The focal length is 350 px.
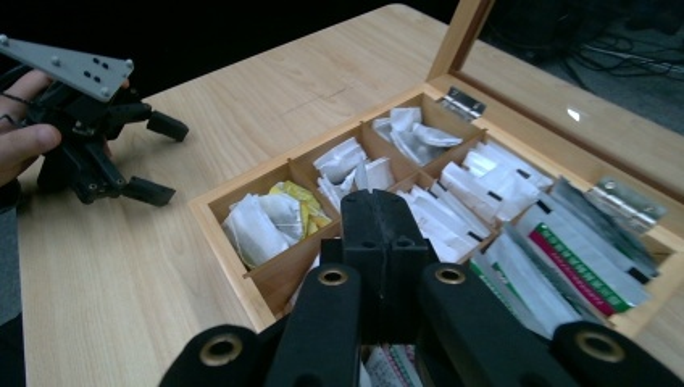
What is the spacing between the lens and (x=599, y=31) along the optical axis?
5.396 ft

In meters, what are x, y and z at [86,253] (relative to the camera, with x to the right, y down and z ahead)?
(-0.228, 0.053, 0.312)

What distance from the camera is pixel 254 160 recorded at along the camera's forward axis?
1.227ft

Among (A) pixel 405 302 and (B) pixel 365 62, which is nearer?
(A) pixel 405 302

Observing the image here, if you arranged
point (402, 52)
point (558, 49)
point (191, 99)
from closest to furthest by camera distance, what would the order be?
point (191, 99) < point (402, 52) < point (558, 49)

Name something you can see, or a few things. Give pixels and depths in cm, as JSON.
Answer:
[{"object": "box", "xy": [234, 242], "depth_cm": 24.1}, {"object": "yellow bag", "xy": [305, 200], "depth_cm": 24.9}]

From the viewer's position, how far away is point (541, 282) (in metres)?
0.180

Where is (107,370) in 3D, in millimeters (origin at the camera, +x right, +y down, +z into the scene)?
(-167, 126, 249)

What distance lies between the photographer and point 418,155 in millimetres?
277

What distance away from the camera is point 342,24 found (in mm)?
559

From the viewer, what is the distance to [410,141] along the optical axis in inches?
11.16

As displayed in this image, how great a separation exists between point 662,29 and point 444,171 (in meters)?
2.082

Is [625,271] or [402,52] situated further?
[402,52]

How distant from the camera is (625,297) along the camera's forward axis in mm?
177

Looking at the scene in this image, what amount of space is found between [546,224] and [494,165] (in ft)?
0.210

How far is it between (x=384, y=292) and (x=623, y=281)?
0.168 m

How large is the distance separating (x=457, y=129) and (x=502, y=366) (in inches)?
10.59

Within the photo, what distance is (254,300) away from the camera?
0.646 ft
